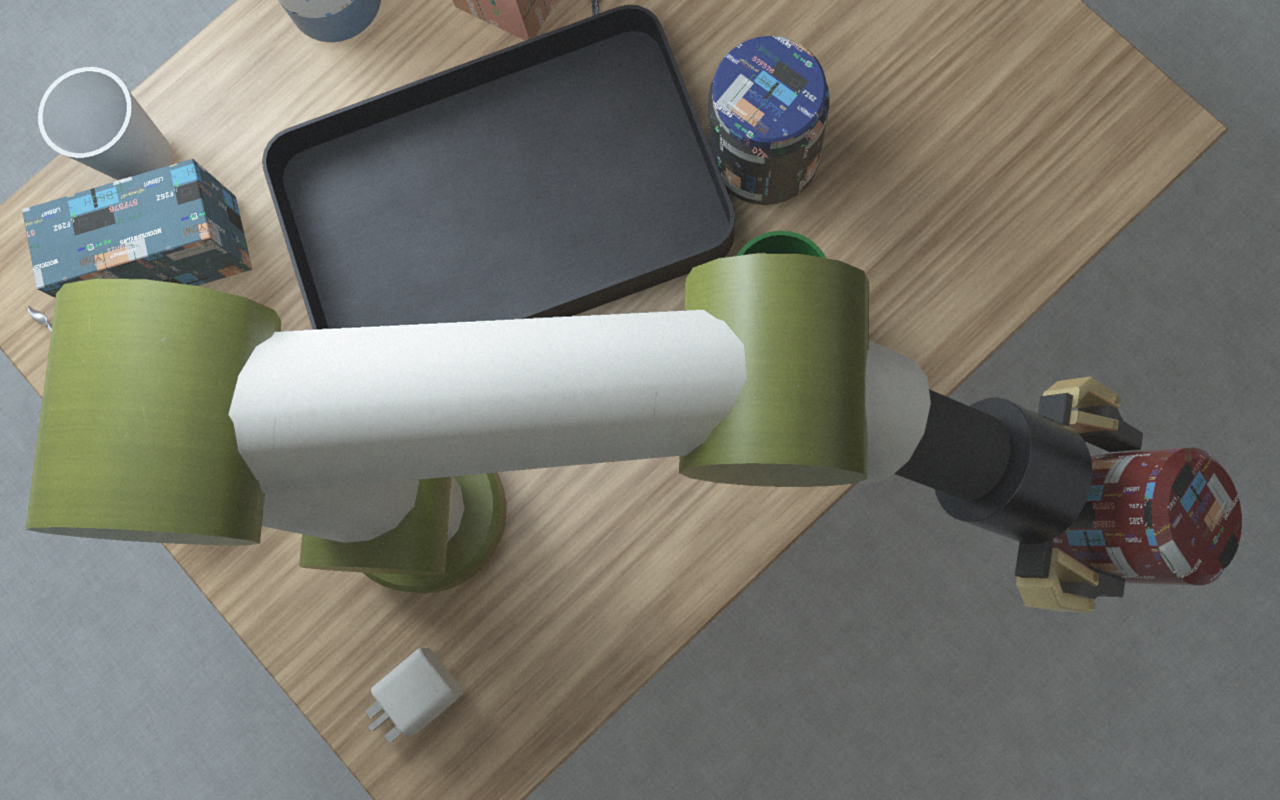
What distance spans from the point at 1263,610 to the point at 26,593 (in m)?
1.503

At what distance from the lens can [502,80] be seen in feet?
3.149

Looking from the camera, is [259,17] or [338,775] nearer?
[259,17]

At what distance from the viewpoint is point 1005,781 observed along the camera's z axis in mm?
1429

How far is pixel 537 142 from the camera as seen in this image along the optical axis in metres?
0.948

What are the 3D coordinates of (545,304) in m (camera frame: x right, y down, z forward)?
(-0.071, -0.071, 0.924)

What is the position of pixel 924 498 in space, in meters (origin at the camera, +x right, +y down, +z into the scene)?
(0.344, 0.119, 1.495)

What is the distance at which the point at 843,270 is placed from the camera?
1.891ft

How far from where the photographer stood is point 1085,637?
1.451 m

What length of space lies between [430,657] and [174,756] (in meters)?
0.809

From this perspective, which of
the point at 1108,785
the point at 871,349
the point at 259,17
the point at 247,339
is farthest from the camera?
the point at 1108,785

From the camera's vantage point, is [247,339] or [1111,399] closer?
[247,339]

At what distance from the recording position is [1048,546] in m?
0.675

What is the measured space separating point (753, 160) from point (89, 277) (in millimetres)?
477

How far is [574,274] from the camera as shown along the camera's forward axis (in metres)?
0.927

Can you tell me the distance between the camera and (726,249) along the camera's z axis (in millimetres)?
911

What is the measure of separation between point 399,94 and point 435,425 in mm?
485

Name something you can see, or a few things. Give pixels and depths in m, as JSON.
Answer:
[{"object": "box", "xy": [140, 231], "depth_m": 0.876}]
